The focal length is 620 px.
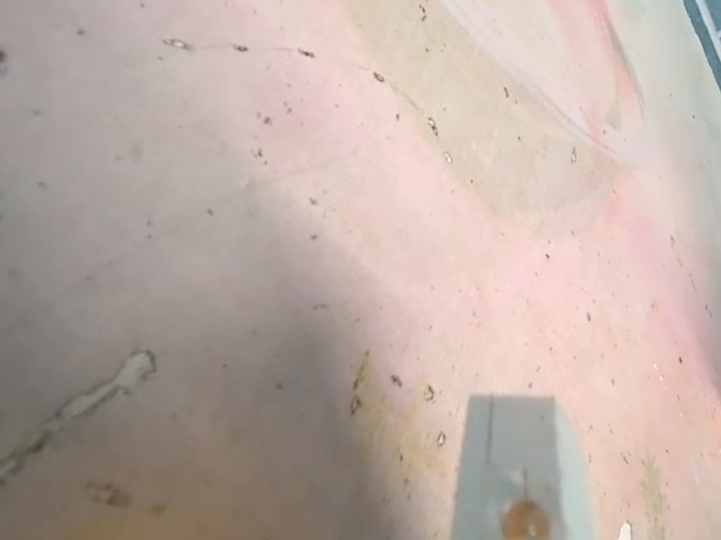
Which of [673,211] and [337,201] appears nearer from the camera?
[337,201]

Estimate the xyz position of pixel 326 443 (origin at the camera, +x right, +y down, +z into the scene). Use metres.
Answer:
(-0.005, 0.032, 0.131)

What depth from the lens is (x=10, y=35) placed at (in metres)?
0.11

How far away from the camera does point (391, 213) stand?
0.16 metres

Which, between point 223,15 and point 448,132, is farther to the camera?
point 448,132

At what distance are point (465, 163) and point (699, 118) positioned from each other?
311 millimetres

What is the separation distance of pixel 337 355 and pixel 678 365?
20.9 centimetres

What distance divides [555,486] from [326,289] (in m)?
0.07

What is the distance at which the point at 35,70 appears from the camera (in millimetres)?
111

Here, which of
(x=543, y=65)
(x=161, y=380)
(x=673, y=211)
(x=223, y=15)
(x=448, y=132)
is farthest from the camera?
(x=673, y=211)

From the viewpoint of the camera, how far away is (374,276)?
14.9 cm

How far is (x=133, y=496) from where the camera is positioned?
0.11m

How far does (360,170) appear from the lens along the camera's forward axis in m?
0.15

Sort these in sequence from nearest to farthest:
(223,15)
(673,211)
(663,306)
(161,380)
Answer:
(161,380) → (223,15) → (663,306) → (673,211)

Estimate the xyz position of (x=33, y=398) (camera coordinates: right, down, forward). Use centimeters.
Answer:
(-4.3, 1.6, 10.2)

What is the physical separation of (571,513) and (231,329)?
0.236 feet

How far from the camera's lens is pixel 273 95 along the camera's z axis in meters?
0.14

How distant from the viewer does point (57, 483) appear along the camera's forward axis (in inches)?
4.00

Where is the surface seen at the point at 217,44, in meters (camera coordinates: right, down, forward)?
(-0.026, -0.042, 0.133)

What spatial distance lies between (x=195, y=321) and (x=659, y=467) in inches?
7.94

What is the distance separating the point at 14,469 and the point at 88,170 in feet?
0.14

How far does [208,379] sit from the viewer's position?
0.12m

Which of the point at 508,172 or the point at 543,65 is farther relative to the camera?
the point at 543,65
